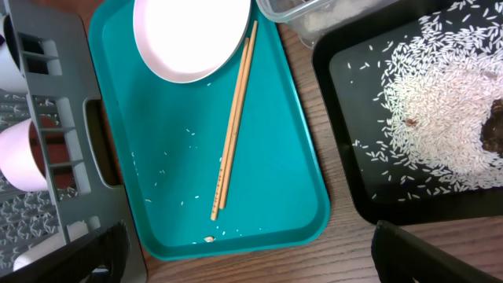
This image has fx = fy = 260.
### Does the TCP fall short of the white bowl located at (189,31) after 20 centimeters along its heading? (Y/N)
Y

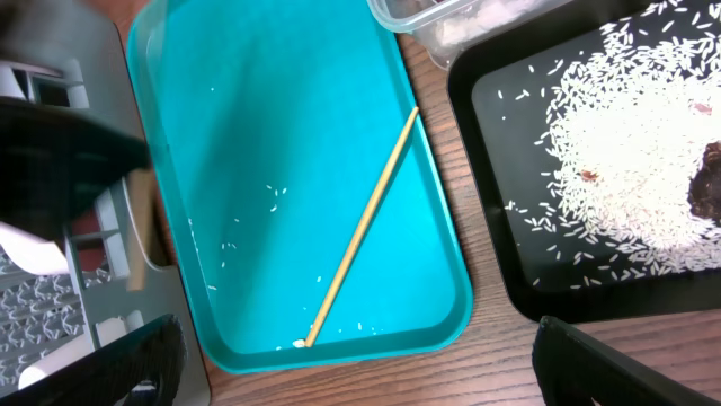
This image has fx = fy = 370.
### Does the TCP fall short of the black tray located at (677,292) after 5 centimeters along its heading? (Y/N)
Y

